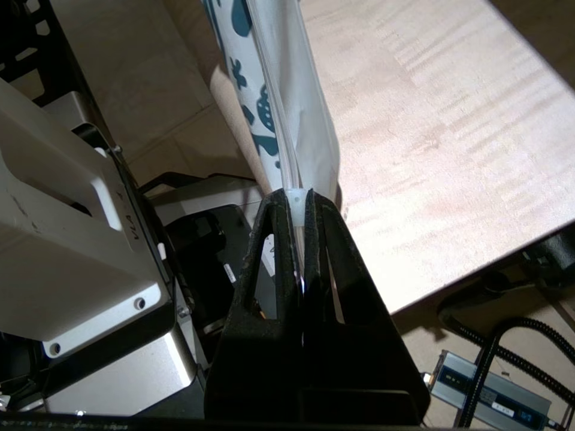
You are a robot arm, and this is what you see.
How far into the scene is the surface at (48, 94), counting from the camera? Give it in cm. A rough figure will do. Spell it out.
Forty-six centimetres
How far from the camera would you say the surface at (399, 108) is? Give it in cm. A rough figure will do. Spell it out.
Twenty-eight centimetres
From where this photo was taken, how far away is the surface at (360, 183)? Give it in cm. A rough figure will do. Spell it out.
Twenty-seven centimetres
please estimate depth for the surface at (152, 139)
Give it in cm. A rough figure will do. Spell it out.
One hundred twenty-three centimetres
